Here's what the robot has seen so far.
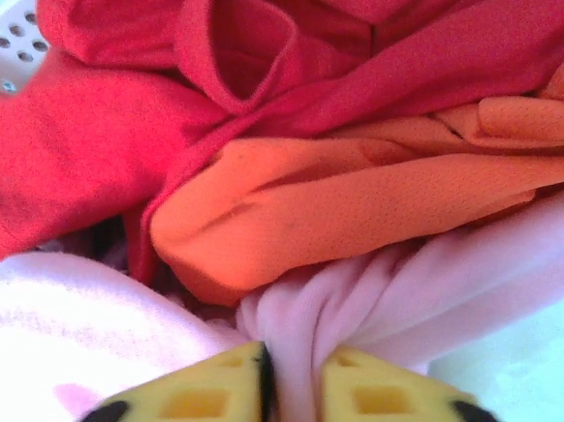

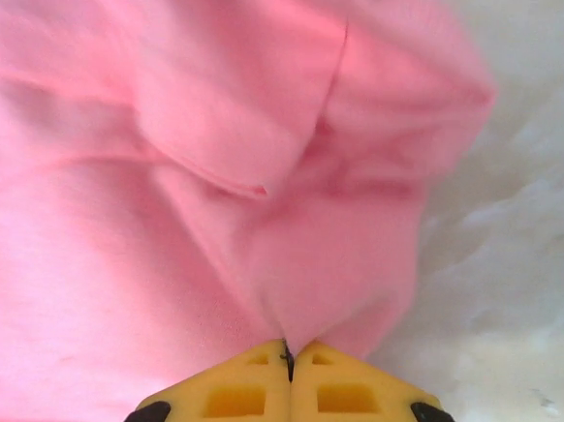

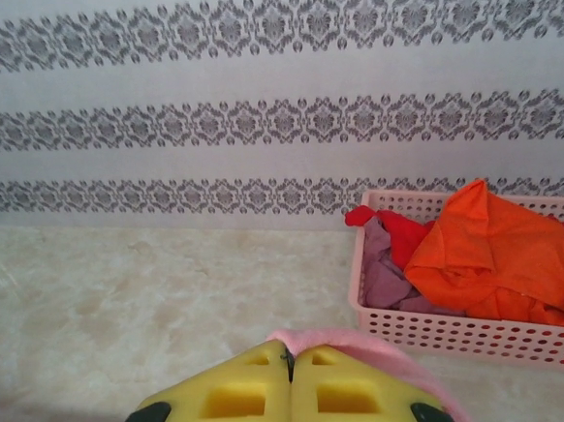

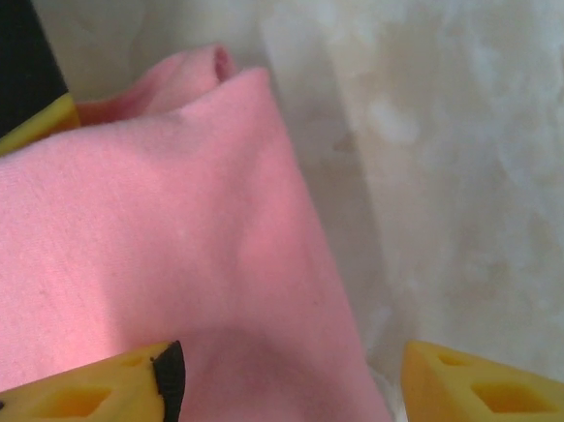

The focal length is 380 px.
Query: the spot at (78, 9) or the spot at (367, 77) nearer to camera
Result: the spot at (78, 9)
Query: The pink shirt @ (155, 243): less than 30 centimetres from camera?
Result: yes
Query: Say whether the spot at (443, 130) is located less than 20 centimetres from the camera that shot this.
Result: yes
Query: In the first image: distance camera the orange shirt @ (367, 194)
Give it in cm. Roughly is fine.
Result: approximately 9 centimetres
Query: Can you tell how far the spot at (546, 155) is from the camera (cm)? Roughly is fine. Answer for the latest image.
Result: approximately 19 centimetres
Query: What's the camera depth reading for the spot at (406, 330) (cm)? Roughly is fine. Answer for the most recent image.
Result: approximately 17 centimetres
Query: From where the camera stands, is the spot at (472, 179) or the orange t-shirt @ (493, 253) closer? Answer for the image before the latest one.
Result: the orange t-shirt @ (493, 253)
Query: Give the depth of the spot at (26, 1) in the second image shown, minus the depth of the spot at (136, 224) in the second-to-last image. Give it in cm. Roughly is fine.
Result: -59 centimetres
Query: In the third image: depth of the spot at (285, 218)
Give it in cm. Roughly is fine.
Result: approximately 68 centimetres
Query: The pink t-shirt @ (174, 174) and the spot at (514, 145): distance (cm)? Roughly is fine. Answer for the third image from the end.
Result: approximately 12 centimetres
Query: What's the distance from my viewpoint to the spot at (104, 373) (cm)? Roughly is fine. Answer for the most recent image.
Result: approximately 7 centimetres
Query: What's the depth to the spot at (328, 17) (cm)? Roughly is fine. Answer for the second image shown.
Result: approximately 14 centimetres
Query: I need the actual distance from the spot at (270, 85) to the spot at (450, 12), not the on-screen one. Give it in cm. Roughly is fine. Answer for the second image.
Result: approximately 7 centimetres
